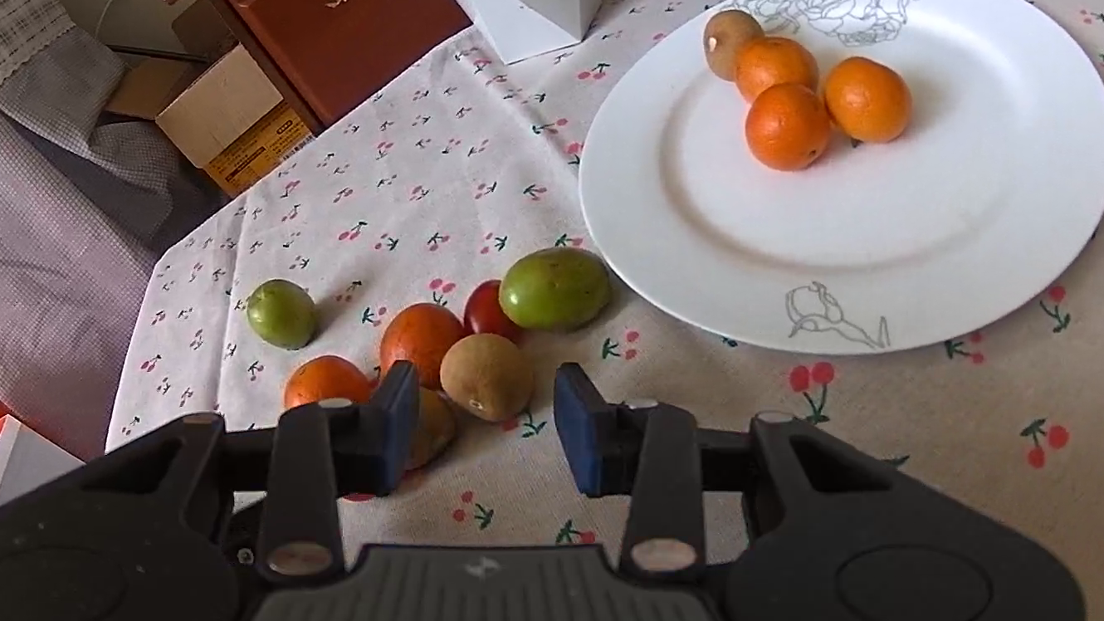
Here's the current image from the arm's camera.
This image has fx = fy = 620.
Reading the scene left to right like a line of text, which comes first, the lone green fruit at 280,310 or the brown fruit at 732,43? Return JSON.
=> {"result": "the lone green fruit"}
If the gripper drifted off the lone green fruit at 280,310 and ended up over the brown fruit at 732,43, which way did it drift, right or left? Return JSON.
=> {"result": "right"}
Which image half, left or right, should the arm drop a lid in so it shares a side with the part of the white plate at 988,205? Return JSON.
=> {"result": "right"}
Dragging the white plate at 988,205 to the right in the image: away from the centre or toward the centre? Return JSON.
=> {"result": "away from the centre"}
